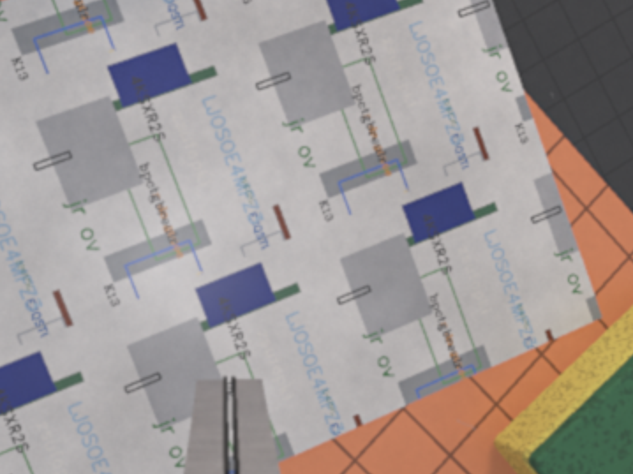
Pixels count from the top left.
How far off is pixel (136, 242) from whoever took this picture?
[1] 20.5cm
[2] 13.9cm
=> [1] 20.5cm
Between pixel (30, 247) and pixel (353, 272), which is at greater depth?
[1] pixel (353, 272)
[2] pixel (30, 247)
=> [1] pixel (353, 272)
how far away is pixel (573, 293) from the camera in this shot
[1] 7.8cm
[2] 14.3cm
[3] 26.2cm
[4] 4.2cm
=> [3] 26.2cm
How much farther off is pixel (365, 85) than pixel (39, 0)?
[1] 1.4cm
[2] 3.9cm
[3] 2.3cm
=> [2] 3.9cm
